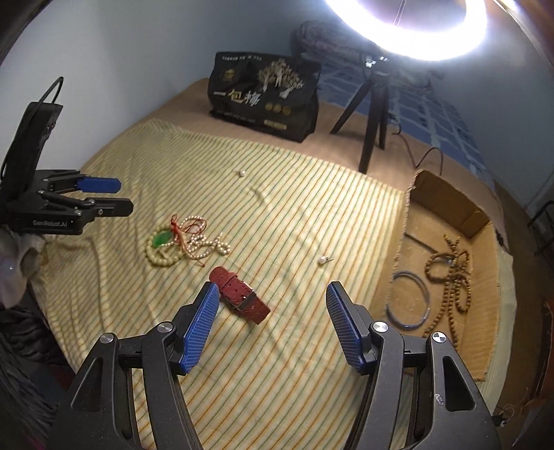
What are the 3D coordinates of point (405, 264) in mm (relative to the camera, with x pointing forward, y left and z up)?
(227, -167, -44)

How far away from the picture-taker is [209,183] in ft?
0.99

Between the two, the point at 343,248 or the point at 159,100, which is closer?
the point at 343,248

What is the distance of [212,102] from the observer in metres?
0.40

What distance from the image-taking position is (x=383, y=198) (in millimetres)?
293

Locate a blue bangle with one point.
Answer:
[409,298]

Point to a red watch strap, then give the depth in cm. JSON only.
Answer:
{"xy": [240, 298], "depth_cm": 16.3}

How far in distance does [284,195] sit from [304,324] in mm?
171

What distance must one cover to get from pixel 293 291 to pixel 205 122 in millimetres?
395

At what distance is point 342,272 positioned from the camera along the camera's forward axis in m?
0.23

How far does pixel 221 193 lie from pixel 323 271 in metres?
0.17

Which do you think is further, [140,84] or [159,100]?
[159,100]

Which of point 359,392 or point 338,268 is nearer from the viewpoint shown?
point 359,392

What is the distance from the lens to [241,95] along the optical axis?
0.37 m

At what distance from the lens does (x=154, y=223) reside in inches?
10.31

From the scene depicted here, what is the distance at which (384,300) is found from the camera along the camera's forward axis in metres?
0.15

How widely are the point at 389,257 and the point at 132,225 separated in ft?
1.11

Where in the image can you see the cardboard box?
(409, 221)

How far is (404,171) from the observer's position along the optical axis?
0.34 m

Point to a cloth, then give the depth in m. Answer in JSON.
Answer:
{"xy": [288, 207], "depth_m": 0.280}

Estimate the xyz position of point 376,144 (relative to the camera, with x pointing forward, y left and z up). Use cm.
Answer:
(39.1, -22.2, 18.3)

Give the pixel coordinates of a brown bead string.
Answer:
(450,277)
